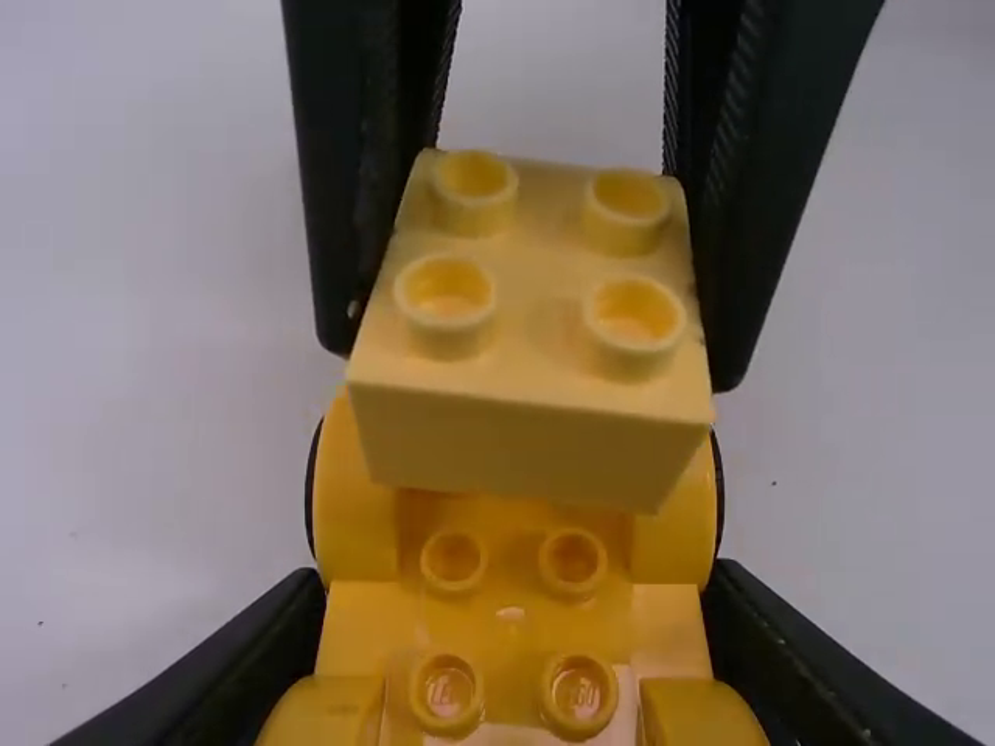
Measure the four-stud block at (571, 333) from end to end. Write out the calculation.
Physical span ≈ 3.1 cm
Edge pixels: (367, 312), (704, 347)
Span in the image = √((704 - 367)² + (347 - 312)²) = 339 px
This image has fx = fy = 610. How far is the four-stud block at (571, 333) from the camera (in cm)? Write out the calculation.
Depth = focal length × physical span / span in the image = 610 × 3.1 / 339 = 5.6 cm
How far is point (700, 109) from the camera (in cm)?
7.7
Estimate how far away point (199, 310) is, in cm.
14.2
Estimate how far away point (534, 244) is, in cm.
6.2
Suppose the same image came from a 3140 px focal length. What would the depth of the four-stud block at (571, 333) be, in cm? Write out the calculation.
Depth = focal length × physical span / span in the image = 3140 × 3.1 / 339 = 28.7 cm
